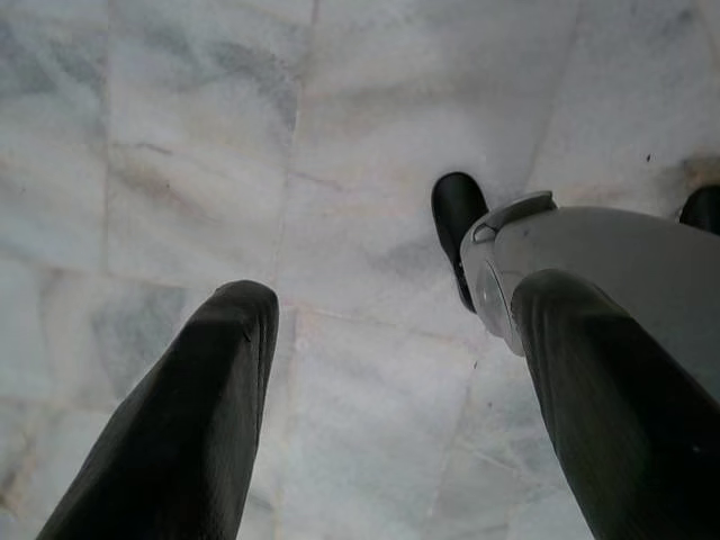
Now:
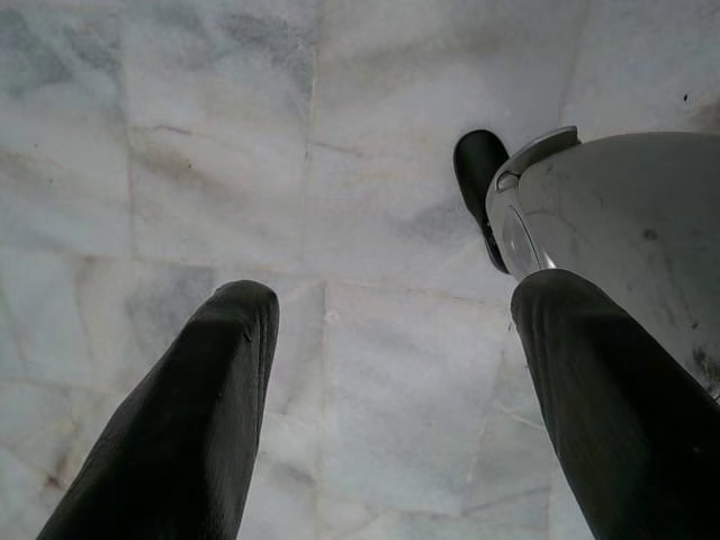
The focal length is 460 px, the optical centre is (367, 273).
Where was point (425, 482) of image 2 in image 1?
[385, 514]
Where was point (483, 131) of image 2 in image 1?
[461, 173]
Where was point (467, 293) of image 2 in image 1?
[436, 329]
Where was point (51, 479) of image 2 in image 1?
out of view
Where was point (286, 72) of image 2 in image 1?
[271, 102]
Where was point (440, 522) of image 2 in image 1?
out of view
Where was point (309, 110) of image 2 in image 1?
[292, 141]
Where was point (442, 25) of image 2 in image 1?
[426, 70]
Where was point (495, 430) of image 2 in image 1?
[457, 465]
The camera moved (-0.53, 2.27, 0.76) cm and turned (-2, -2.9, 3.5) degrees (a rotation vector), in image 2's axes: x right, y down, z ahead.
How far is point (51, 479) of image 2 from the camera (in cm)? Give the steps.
In image 1: out of view, so can't triangulate
Depth ≈ 91.5 cm
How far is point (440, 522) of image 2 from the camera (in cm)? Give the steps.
In image 1: out of view, so can't triangulate
Depth ≈ 77.7 cm
